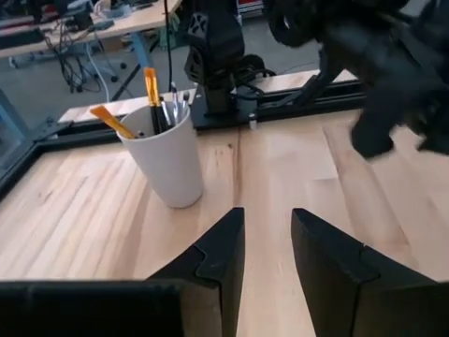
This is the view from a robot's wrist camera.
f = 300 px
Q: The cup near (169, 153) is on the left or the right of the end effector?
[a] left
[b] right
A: a
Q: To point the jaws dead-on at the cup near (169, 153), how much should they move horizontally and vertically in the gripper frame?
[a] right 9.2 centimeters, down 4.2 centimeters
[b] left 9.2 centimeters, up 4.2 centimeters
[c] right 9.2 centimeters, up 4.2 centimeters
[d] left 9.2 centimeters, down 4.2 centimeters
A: d
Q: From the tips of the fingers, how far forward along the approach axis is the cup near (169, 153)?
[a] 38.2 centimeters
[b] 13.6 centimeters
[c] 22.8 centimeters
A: c
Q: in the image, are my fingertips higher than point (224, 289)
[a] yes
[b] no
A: a
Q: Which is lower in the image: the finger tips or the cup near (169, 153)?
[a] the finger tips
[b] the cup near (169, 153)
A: a
